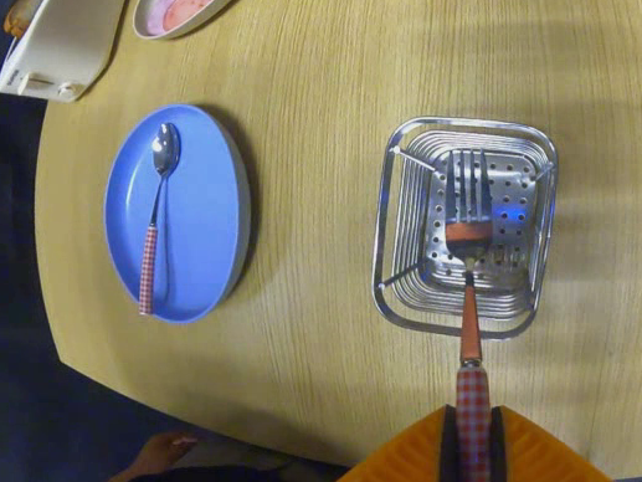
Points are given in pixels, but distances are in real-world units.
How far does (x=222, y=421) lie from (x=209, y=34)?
0.45m

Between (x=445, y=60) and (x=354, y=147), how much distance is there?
3.80 inches

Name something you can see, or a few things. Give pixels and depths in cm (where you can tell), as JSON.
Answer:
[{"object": "wire cutlery holder", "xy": [404, 234]}, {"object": "fork", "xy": [470, 283]}, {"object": "blue plate", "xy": [205, 209], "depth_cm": 35.3}]

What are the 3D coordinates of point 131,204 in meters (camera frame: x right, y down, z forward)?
(-0.211, -0.044, 0.404)

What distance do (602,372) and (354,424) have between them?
0.678 feet

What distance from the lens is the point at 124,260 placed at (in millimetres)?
402

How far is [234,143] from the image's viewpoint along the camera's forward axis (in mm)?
316

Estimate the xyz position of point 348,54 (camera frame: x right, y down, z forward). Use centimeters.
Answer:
(0.9, -16.4, 28.7)

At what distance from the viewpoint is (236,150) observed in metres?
0.32

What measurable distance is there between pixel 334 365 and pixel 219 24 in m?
0.38

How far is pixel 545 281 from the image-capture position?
234mm

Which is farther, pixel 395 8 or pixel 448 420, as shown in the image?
pixel 395 8

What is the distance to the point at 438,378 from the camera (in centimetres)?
27.4

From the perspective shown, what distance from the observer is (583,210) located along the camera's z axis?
0.22 metres

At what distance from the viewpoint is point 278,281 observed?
0.33 meters

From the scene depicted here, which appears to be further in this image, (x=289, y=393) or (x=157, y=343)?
(x=157, y=343)

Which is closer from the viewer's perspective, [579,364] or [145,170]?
[579,364]

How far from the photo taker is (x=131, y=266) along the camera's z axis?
402mm
